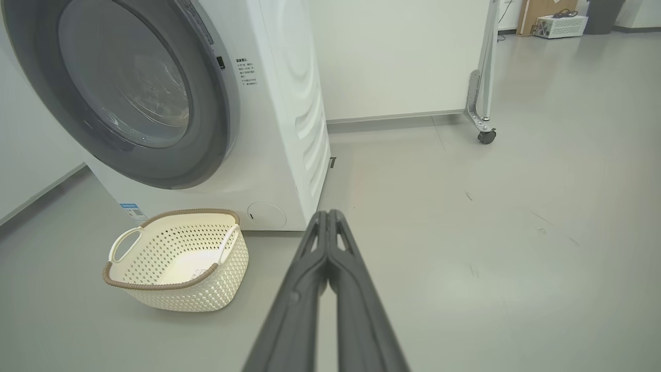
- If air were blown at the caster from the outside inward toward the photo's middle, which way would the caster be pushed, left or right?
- Left.
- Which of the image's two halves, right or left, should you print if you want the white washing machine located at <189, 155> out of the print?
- Right.
